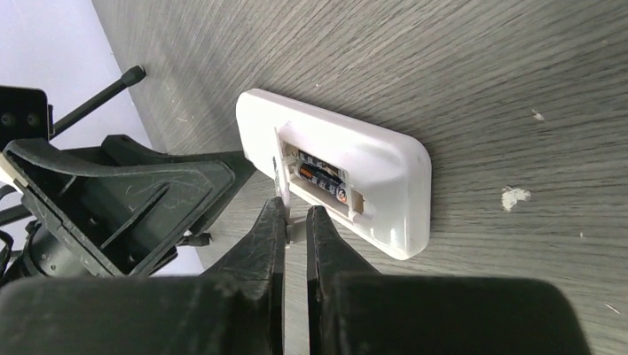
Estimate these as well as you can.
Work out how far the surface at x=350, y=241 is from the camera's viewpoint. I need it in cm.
20.5 cm
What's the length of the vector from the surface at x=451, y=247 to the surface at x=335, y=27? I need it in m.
0.097 m
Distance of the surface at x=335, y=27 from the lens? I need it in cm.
15.2 cm
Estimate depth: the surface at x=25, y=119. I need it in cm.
24.8 cm
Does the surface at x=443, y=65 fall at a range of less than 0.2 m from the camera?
yes
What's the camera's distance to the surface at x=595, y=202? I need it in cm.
9.8 cm
